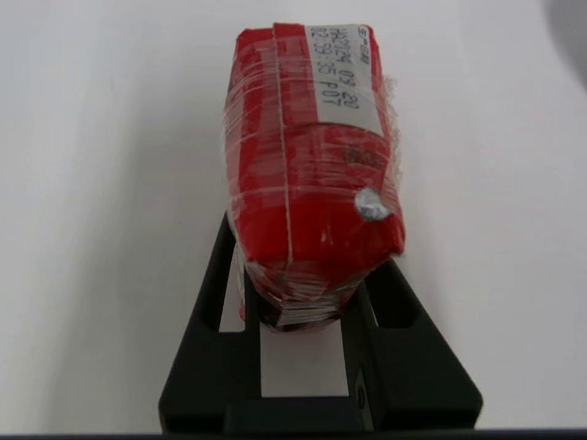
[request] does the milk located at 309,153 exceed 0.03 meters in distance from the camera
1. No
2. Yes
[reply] 2
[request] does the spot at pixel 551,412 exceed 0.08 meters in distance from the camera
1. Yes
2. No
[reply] 1
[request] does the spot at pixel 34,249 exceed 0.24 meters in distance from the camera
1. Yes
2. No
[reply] 2
